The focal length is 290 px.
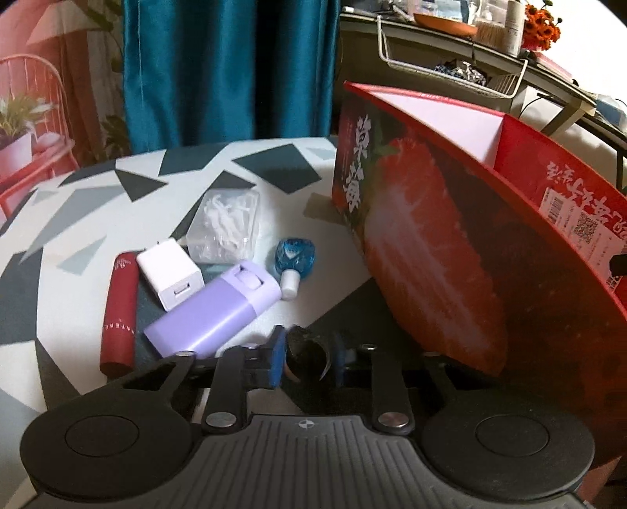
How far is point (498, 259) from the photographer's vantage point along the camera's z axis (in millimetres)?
97

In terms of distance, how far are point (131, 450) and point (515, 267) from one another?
12.7 cm

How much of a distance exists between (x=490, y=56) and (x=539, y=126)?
706 mm

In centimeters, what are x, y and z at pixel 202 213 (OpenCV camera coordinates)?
(-9.1, -4.4, 24.4)

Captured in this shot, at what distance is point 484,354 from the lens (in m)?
0.11

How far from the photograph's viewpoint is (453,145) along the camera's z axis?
0.372 ft

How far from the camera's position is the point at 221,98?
398mm

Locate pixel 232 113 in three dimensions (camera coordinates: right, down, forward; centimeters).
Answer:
(-12.3, -24.8, 42.7)

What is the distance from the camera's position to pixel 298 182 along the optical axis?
34.2 cm

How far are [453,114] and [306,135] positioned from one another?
314 millimetres

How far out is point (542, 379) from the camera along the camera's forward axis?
0.241 feet

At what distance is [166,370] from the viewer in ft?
0.27

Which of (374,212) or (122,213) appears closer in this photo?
(374,212)

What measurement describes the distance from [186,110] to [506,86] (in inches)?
27.36

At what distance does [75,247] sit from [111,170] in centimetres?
19.1

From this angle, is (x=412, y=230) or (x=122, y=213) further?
(x=122, y=213)

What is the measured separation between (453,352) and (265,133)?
1.601ft

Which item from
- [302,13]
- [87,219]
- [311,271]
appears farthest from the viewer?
[302,13]

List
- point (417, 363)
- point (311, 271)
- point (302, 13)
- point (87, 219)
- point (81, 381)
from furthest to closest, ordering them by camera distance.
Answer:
point (302, 13) > point (87, 219) > point (311, 271) > point (81, 381) > point (417, 363)

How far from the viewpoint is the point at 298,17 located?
13.96 inches

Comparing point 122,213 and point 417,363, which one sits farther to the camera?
point 122,213

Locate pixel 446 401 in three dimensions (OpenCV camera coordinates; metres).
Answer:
(0.035, 0.035, 0.062)

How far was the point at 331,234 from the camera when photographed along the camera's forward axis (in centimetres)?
26.9
